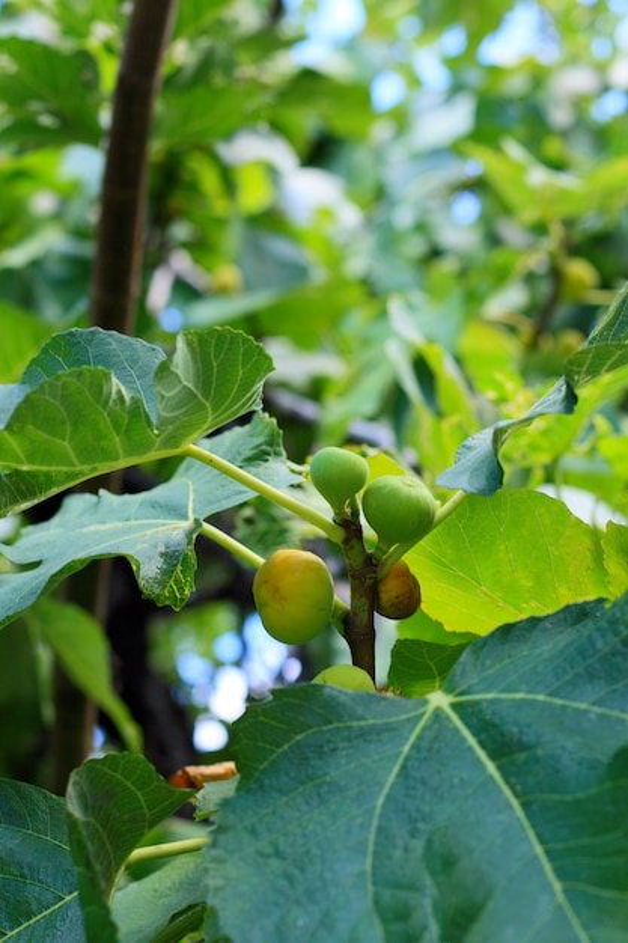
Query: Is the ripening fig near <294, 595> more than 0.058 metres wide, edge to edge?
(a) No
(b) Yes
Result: a
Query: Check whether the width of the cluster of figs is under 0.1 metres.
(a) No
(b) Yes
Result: b
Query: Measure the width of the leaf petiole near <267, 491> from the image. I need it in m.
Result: 0.005 metres
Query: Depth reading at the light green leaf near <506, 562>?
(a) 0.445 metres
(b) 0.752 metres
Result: b
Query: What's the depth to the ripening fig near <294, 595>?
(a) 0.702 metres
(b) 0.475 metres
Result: a
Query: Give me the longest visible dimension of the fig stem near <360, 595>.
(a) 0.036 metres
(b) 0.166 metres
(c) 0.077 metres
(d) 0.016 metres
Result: c
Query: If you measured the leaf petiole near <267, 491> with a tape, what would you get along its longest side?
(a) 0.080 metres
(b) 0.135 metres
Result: a
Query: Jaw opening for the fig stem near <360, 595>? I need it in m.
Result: 0.010 metres
